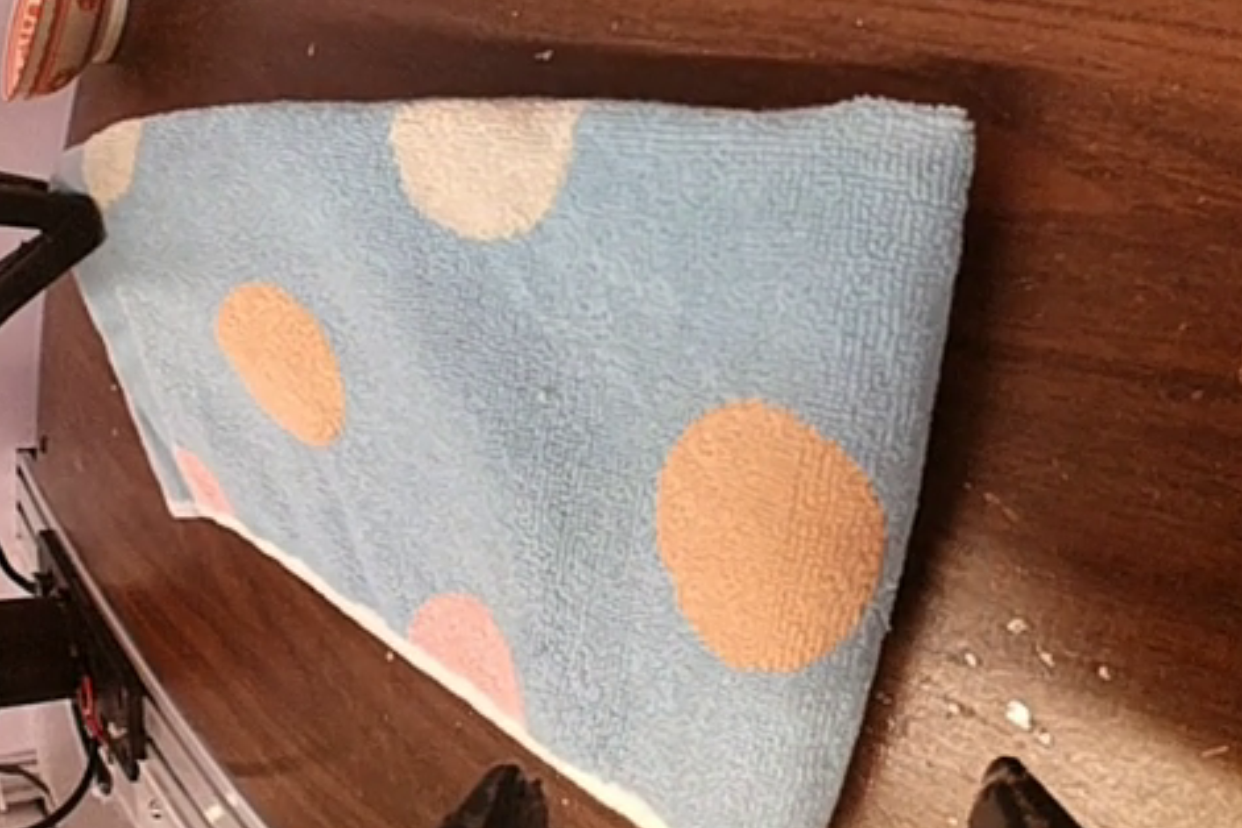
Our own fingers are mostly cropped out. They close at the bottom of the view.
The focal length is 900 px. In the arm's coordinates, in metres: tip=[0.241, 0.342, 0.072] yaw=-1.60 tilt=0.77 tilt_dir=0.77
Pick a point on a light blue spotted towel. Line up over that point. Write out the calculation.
Light blue spotted towel: at (557, 381)
Where the gripper would land: (953, 678)
Gap right in the image ≈ -0.072 m
Gap up in the image ≈ 0.053 m
Image right, in the arm's axes = (cos(yaw), sin(yaw)) = (cos(-1.60), sin(-1.60)) = (-0.029, -1.000)
Image up, in the arm's axes = (-sin(yaw), cos(yaw)) = (1.000, -0.029)
Move = gap right × image right + gap up × image up = -0.072 × (-0.029, -1.000) + 0.053 × (1.000, -0.029) = (0.055, 0.070) m
Target = tip + move = (0.241, 0.342) + (0.055, 0.070) = (0.296, 0.412) m
Distance to move = √(0.055² + 0.070²) = 0.089 m
Lined up to begin with (within 0.02 m)? 0.089 ≥ 0.02, so no
